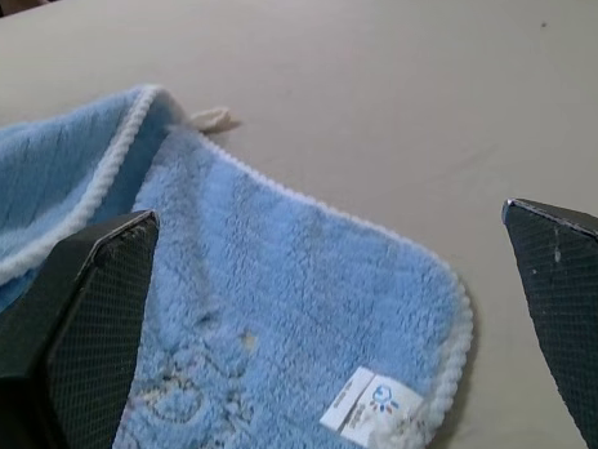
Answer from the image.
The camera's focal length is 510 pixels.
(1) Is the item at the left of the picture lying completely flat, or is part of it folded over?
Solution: Part of it is folded over at the upper left.
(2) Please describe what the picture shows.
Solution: A fluffy light blue cloth with a white stitched border and a white tag lies partly folded on a plain pale surface, between two dark gripper fingers.
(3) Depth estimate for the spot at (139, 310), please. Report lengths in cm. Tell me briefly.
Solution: Looks like 9.2 centimeters.
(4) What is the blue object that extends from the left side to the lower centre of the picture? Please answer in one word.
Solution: Towel
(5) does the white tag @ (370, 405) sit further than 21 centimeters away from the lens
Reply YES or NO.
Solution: NO
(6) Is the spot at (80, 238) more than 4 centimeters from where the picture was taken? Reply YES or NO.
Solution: YES
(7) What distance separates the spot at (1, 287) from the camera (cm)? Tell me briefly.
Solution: 20.0 centimeters, roughly.
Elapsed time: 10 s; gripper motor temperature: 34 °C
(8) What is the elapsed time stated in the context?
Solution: 10 seconds
